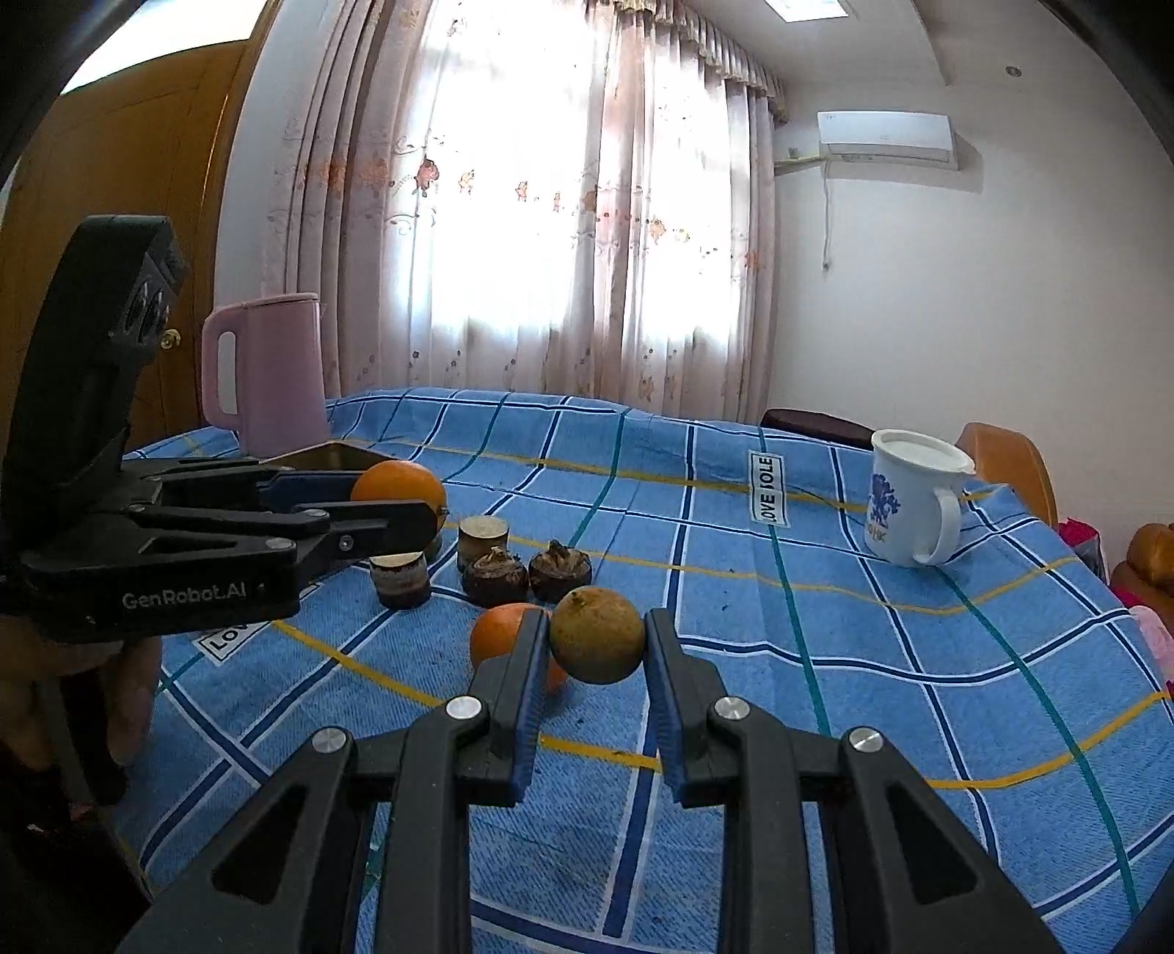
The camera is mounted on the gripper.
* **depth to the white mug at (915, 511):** 11.5 in
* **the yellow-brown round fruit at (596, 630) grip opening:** 0.9 in
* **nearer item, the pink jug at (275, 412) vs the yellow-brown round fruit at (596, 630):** The yellow-brown round fruit
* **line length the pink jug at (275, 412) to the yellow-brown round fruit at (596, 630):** 22.7 in
